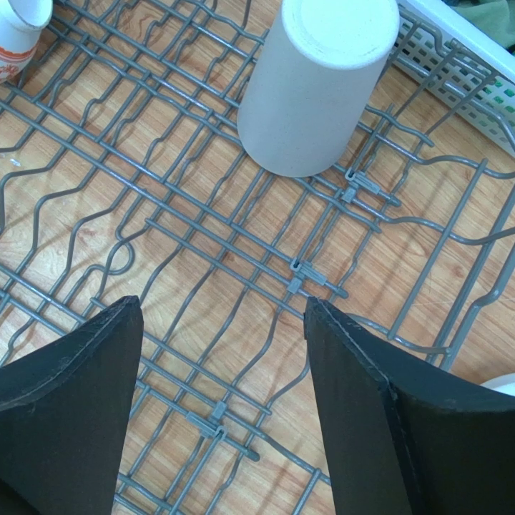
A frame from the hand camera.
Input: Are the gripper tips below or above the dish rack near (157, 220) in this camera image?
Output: Below
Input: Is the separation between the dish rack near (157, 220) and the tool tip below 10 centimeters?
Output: Nope
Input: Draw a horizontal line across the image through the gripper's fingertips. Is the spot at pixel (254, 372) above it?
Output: Nope
